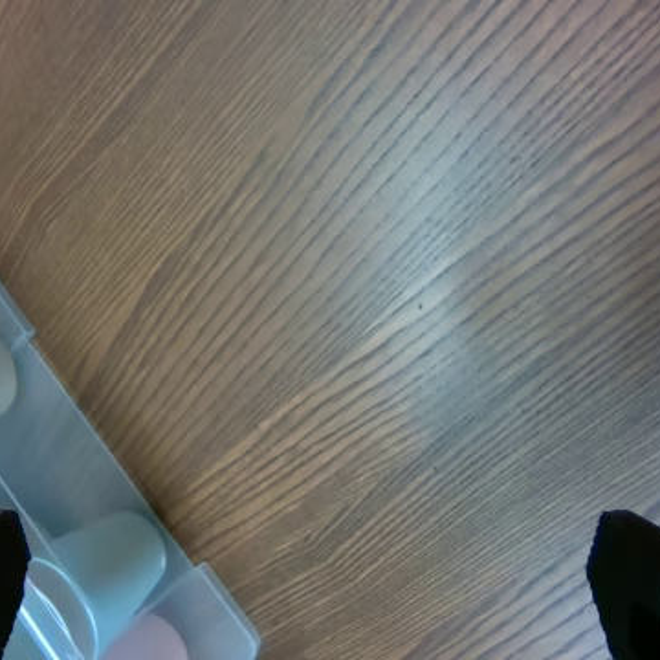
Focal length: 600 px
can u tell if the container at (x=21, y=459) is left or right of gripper My answer: left.
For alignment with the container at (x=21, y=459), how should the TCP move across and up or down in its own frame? Shift 17.5 centimetres to the left and 15.6 centimetres down.
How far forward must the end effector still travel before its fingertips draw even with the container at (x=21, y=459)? Around 22.8 centimetres to go.
